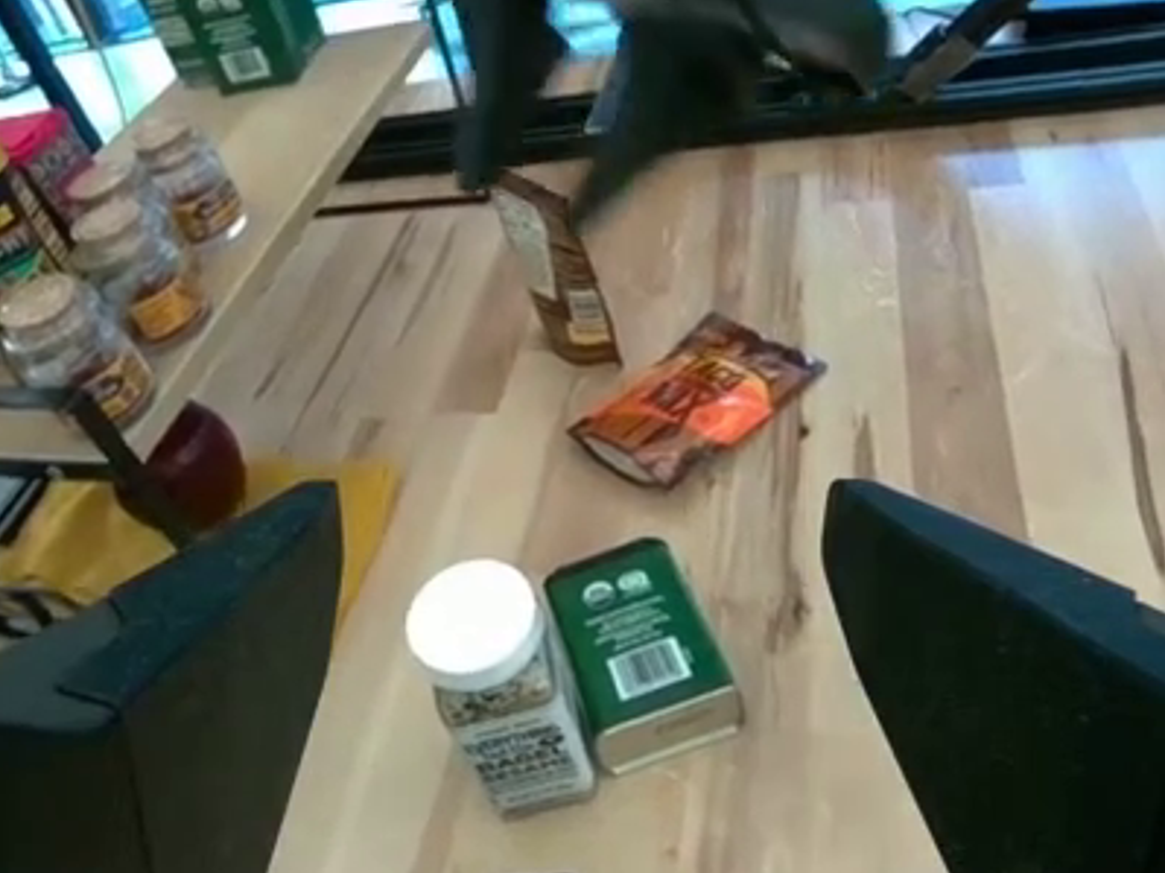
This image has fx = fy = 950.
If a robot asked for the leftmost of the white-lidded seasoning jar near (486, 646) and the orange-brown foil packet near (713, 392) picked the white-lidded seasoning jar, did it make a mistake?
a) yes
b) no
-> b) no
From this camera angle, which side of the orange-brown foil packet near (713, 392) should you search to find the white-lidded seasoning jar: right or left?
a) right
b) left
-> b) left
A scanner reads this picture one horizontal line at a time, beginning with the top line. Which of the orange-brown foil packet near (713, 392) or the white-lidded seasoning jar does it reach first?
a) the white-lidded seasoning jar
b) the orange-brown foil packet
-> b) the orange-brown foil packet
